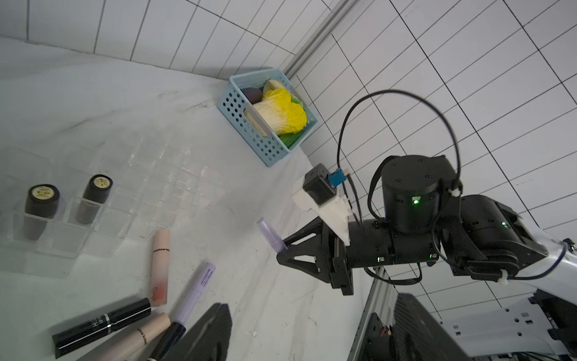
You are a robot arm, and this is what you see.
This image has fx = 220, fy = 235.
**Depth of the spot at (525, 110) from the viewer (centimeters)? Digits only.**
50.1

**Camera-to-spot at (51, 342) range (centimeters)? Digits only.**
21.9

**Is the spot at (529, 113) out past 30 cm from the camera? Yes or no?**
yes

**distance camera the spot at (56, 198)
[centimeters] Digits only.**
20.9

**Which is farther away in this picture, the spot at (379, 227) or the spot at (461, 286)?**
spot at (461, 286)

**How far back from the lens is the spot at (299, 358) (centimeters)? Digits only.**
38.2

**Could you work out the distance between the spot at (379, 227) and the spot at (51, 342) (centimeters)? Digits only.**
34.6

